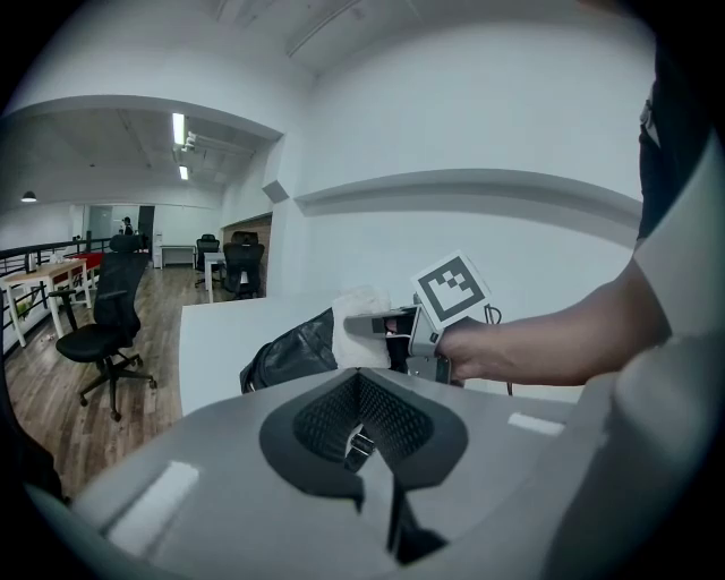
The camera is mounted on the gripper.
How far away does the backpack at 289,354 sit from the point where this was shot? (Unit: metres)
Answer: Approximately 0.356 m.
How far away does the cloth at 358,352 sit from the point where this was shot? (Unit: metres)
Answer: Approximately 0.243 m.
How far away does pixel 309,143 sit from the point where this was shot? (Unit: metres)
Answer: Approximately 1.272 m.
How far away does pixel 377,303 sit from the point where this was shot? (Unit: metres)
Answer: Approximately 0.252 m.
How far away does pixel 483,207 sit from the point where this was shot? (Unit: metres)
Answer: Approximately 0.685 m.
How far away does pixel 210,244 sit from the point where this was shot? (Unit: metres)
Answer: Approximately 2.890 m.
